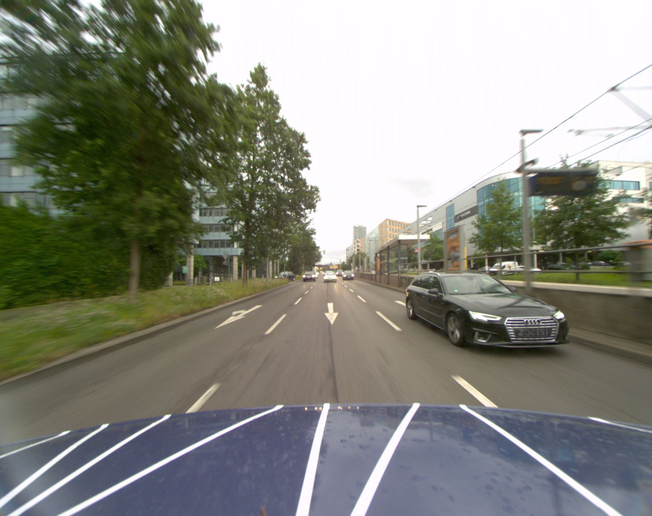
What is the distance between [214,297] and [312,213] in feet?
42.8

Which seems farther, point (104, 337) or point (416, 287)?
point (416, 287)

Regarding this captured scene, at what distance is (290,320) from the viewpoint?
890 cm

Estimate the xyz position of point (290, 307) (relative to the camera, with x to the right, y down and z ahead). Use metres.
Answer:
(-1.68, 2.33, 12.34)

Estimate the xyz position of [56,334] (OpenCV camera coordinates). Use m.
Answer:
(-5.80, 1.65, 5.64)

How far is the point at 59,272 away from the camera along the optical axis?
12.5m

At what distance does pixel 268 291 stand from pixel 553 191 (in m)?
18.2

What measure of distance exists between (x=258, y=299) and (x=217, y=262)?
48.0 m

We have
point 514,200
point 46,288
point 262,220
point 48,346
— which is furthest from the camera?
point 514,200

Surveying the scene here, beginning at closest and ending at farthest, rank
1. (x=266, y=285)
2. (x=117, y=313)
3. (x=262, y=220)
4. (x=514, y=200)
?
(x=117, y=313)
(x=262, y=220)
(x=266, y=285)
(x=514, y=200)

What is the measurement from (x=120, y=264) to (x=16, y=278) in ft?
14.7

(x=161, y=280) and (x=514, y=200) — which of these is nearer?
(x=161, y=280)

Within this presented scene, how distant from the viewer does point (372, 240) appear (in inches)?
1321

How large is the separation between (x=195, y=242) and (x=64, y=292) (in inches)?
339

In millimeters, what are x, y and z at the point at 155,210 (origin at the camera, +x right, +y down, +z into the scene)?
(-4911, -1338, 7732)

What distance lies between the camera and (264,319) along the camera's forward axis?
9.37 meters

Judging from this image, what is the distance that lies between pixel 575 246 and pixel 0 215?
4524 cm

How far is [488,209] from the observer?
130 ft

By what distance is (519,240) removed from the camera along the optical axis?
125 ft

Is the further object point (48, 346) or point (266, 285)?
point (266, 285)

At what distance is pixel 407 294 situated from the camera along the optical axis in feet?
26.8

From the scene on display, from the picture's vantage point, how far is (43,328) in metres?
5.63

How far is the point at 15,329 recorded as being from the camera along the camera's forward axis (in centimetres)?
558
